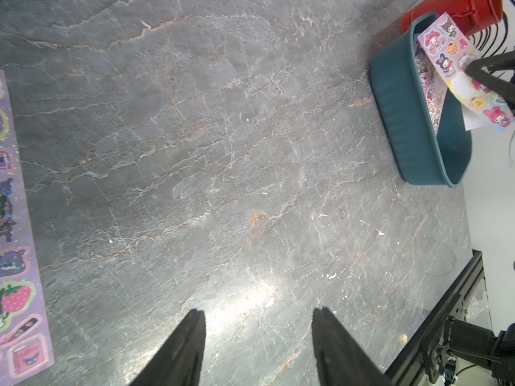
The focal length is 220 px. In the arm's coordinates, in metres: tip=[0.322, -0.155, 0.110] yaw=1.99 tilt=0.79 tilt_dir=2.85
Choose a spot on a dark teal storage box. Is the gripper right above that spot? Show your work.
Dark teal storage box: pixel (432, 158)
Where the gripper would land: (190, 270)
Offset right in the image ≈ 0.336 m
Offset up in the image ≈ 0.122 m
Image right, in the arm's axes = (cos(yaw), sin(yaw)) = (cos(1.99), sin(1.99)) = (-0.407, 0.913)
Image up, in the arm's axes = (-sin(yaw), cos(yaw)) = (-0.913, -0.407)
Move = offset right × image right + offset up × image up = 0.336 × (-0.407, 0.913) + 0.122 × (-0.913, -0.407) = (-0.248, 0.257) m
Goal = tip + move = (0.322, -0.155) + (-0.248, 0.257) = (0.074, 0.102) m
Distance to move = √((-0.248)² + 0.257²) = 0.357 m
Lined up (within 0.02 m)? 0.357 ≥ 0.02, so no
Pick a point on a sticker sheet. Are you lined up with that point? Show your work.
Sticker sheet: pixel (450, 50)
Where the gripper would land: (190, 270)
Offset right in the image ≈ 0.335 m
Offset up in the image ≈ 0.263 m
Image right, in the arm's axes = (cos(yaw), sin(yaw)) = (cos(1.99), sin(1.99)) = (-0.407, 0.913)
Image up, in the arm's axes = (-sin(yaw), cos(yaw)) = (-0.913, -0.407)
Move = offset right × image right + offset up × image up = 0.335 × (-0.407, 0.913) + 0.263 × (-0.913, -0.407) = (-0.376, 0.199) m
Goal = tip + move = (0.322, -0.155) + (-0.376, 0.199) = (-0.054, 0.044) m
Distance to move = √((-0.376)² + 0.199²) = 0.425 m
Lined up (within 0.02 m)? 0.425 ≥ 0.02, so no
